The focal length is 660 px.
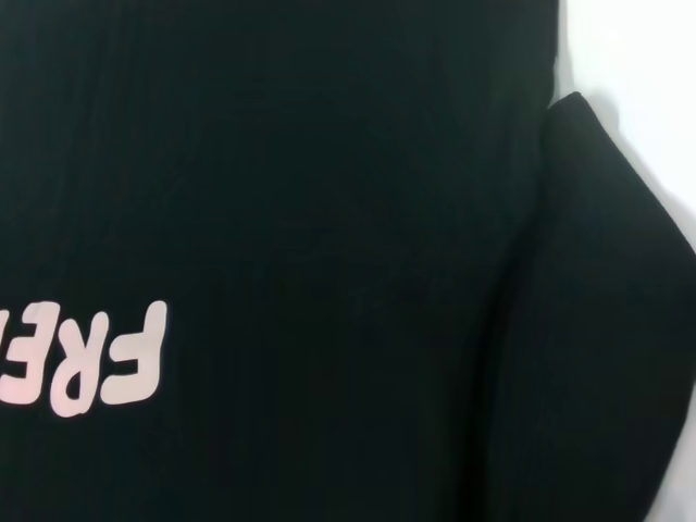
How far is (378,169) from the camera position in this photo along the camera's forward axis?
0.932 ft

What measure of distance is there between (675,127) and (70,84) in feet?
1.184

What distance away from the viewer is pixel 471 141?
266 mm

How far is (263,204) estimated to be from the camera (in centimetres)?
30.9

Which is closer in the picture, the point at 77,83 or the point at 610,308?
the point at 610,308

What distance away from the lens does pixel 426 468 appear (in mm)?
227

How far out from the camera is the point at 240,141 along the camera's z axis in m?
0.332

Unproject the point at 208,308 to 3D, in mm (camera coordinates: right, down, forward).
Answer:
(-67, 21, 302)

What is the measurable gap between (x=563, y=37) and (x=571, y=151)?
53 mm

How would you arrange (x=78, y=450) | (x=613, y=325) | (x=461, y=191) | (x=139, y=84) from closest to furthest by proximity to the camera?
1. (x=613, y=325)
2. (x=461, y=191)
3. (x=78, y=450)
4. (x=139, y=84)

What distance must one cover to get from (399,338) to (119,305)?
158 mm

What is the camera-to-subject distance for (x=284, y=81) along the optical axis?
333mm

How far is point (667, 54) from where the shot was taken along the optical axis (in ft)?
0.791

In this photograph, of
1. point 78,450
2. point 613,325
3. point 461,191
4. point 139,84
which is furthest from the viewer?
point 139,84

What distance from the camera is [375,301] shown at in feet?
0.856

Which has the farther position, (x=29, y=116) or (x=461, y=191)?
(x=29, y=116)

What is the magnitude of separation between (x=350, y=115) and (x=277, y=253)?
0.072 meters

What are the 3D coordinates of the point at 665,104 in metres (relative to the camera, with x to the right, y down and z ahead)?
(0.109, -0.056, 0.235)

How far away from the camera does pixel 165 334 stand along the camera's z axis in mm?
309

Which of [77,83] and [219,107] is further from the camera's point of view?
[77,83]

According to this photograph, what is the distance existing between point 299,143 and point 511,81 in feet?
0.333

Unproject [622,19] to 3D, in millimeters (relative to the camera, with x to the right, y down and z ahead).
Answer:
(103, -93, 255)

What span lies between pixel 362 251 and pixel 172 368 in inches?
4.09
